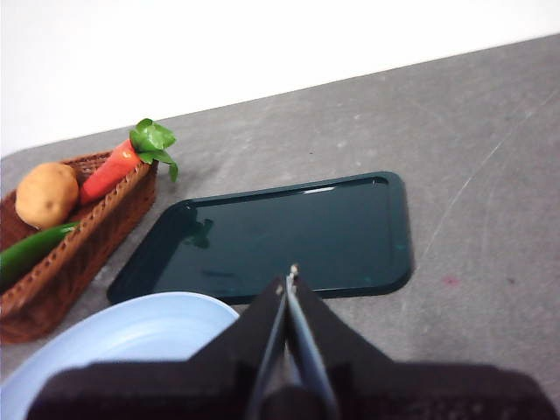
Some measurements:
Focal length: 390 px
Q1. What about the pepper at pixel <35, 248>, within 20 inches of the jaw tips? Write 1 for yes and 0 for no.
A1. 1

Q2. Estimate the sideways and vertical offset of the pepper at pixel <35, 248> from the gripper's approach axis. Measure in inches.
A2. Left by 10.4 inches, then down by 4.6 inches.

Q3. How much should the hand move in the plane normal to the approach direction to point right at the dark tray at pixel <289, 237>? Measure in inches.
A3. Right by 0.1 inches, then down by 3.3 inches.

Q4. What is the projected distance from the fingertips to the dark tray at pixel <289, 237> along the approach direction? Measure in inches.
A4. 8.3 inches.

